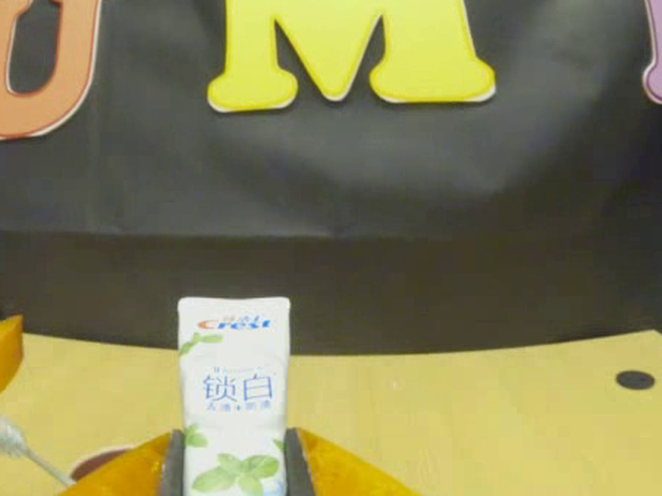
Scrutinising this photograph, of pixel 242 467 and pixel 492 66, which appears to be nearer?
pixel 242 467

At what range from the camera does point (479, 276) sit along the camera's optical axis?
0.57m

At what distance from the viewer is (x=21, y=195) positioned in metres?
0.57

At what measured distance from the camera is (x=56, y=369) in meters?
0.52

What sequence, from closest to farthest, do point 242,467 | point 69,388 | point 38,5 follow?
point 242,467
point 69,388
point 38,5

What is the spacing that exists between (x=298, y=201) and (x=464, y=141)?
0.22 metres

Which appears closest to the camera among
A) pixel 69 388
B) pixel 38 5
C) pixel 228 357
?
pixel 228 357

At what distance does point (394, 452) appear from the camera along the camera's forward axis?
402mm

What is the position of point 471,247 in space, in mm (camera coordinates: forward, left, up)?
(561, -175, -1)

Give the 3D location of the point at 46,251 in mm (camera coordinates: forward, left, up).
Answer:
(576, 400, -10)

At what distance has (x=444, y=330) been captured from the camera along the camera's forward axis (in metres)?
0.60

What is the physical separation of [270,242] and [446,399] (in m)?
0.30

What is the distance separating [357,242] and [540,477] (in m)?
0.37

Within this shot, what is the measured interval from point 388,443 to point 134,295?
1.276 feet

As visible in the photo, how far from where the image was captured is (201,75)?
0.55m

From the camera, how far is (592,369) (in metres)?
0.53

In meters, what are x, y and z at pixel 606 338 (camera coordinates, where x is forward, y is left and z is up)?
(0.608, -0.425, -0.156)

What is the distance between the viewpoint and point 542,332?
23.50 inches

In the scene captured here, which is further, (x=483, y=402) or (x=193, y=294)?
(x=193, y=294)

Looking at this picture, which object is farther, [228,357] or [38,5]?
[38,5]

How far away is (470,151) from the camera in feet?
1.75

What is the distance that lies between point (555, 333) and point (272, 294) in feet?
1.31

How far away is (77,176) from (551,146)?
62.0 centimetres
